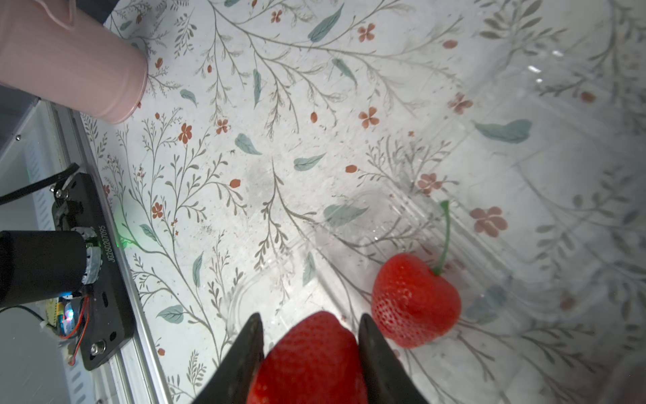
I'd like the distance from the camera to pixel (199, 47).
23.1 cm.

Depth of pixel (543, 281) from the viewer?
11.6 cm.

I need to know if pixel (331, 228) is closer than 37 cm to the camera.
Yes.

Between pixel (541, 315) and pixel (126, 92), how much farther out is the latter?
13.1 cm.

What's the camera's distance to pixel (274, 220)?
17.6 cm.

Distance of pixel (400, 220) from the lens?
14.3 cm.

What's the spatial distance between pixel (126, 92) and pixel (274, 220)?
22.2 cm.

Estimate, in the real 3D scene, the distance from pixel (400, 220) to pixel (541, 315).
7.9 cm.

